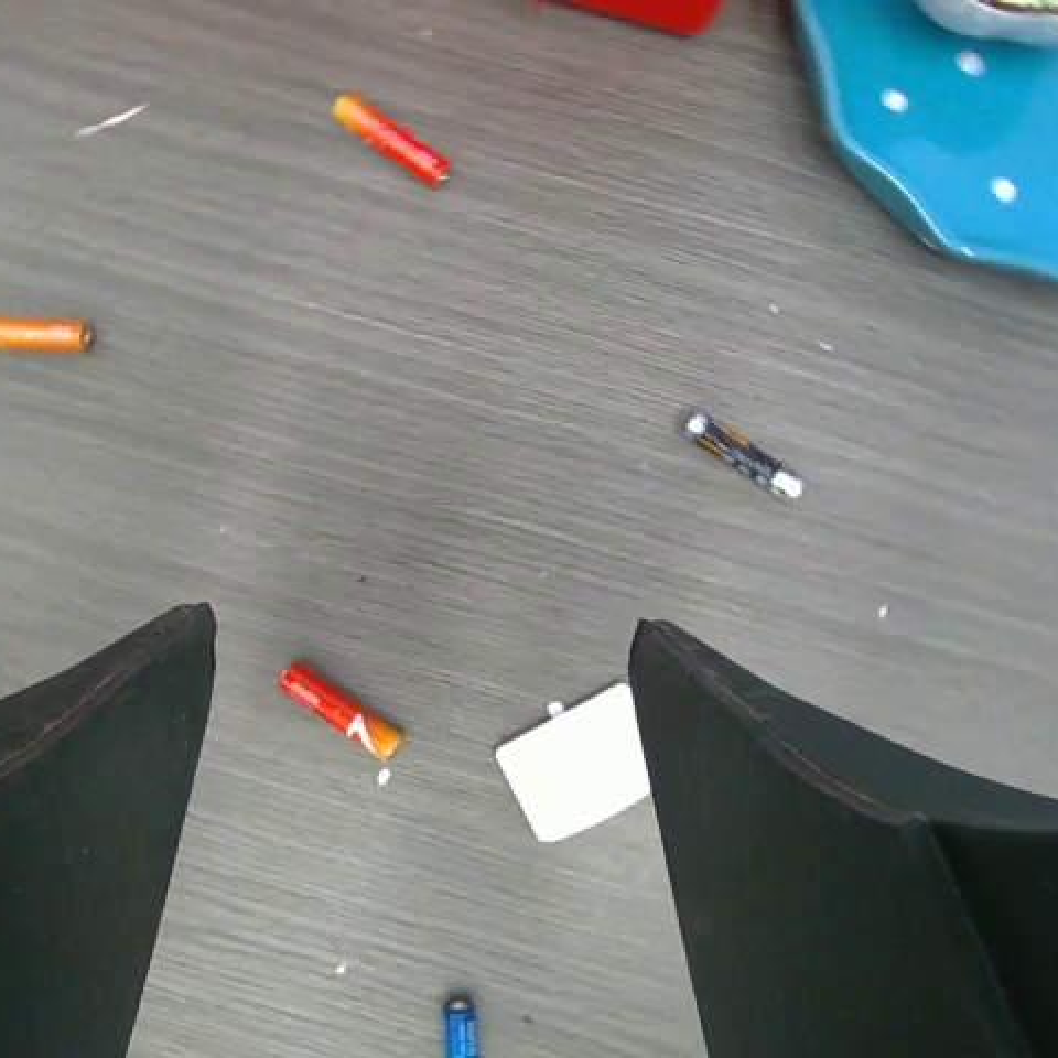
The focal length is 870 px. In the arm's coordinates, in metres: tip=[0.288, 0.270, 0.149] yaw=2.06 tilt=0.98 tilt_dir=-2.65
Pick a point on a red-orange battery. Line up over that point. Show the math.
Red-orange battery: at (360, 726)
Where the gripper would land: (430, 627)
Error right in the picture ≈ -0.021 m
Error up in the picture ≈ -0.031 m
Picture right, in the arm's axes = (cos(yaw), sin(yaw)) = (cos(2.06), sin(2.06)) = (-0.470, 0.883)
Picture up, in the arm's axes = (-sin(yaw), cos(yaw)) = (-0.883, -0.470)
Move = error right · picture right + error up · picture up = -0.021 · (-0.470, 0.883) + (-0.031) · (-0.883, -0.470) = (0.037, -0.004) m
New position = tip + move = (0.288, 0.270) + (0.037, -0.004) = (0.325, 0.266) m
Length of the move = √(0.037² + (-0.004)²) = 0.037 m
Already lined up (within 0.02 m)? 0.037 ≥ 0.02, so no
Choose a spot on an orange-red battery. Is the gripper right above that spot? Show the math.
Orange-red battery: at (355, 115)
Where the gripper would land: (430, 627)
Error right in the picture ≈ -0.024 m
Error up in the picture ≈ 0.169 m
Picture right, in the arm's axes = (cos(yaw), sin(yaw)) = (cos(2.06), sin(2.06)) = (-0.470, 0.883)
Picture up, in the arm's axes = (-sin(yaw), cos(yaw)) = (-0.883, -0.470)
Move = error right · picture right + error up · picture up = -0.024 · (-0.470, 0.883) + 0.169 · (-0.883, -0.470) = (-0.138, -0.101) m
New position = tip + move = (0.288, 0.270) + (-0.138, -0.101) = (0.150, 0.169) m
Length of the move = √((-0.138)² + (-0.101)²) = 0.171 m
Lined up (within 0.02 m)? 0.171 ≥ 0.02, so no
